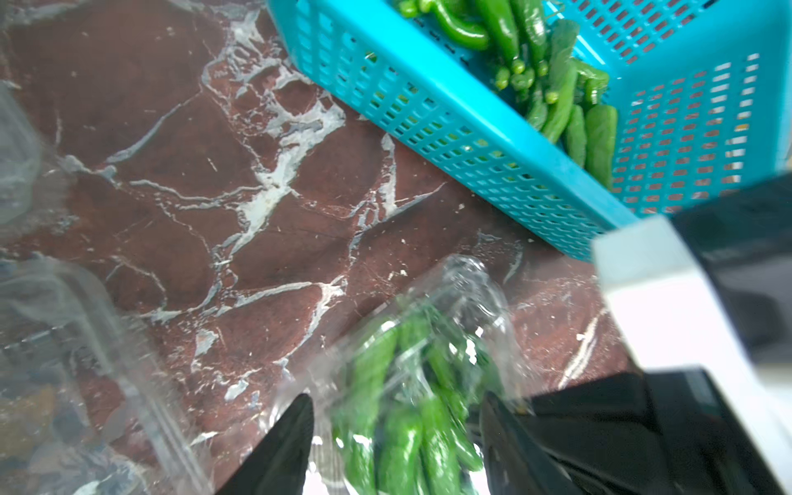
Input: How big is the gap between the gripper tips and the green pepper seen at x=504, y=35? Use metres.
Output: 0.224
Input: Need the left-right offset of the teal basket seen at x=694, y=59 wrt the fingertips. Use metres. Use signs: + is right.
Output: 0.254
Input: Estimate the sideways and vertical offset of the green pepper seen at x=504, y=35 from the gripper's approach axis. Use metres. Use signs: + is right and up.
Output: 0.076, 0.124
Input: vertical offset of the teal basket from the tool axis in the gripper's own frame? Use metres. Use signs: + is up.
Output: 0.115
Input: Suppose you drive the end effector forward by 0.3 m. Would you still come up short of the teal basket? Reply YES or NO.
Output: NO
